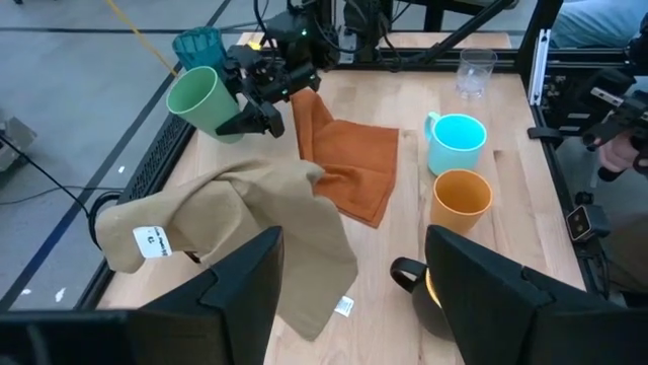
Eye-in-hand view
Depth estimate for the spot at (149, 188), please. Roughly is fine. About 62 cm
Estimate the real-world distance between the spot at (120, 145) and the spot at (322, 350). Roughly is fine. About 209 cm
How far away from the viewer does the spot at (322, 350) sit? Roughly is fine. About 44 cm
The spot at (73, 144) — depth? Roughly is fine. About 207 cm
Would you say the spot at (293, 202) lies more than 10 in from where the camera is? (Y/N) Y
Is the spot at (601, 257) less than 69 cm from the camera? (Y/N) Y
